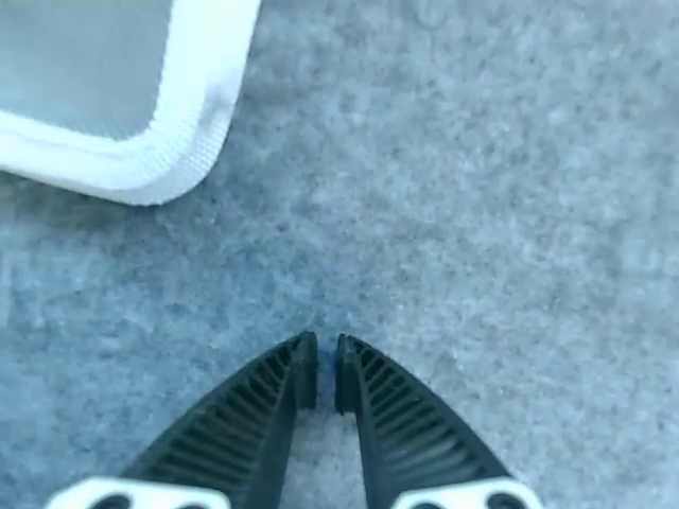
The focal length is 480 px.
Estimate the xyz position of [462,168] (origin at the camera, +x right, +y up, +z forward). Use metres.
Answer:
(0.028, 0.022, 0.121)

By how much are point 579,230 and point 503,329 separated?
0.031m

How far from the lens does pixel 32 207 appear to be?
0.121m

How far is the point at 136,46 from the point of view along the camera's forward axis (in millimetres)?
120

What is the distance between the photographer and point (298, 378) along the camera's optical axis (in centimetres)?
10.5

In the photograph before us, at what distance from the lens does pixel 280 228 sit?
0.121m

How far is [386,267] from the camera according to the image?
12.1 centimetres

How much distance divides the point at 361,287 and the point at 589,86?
77 millimetres

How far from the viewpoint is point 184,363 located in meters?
0.121

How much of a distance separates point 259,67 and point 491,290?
81 millimetres

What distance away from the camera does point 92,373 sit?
12.1 cm

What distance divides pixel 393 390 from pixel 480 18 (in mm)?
93

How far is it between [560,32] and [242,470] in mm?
124

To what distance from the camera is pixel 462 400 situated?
12.1 cm

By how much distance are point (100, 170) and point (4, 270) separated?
4.2 centimetres

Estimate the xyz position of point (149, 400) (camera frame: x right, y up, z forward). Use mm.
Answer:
(-51, -37, 121)

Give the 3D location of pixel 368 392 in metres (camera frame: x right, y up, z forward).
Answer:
(0.003, -0.029, 0.099)

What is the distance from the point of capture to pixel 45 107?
0.395ft
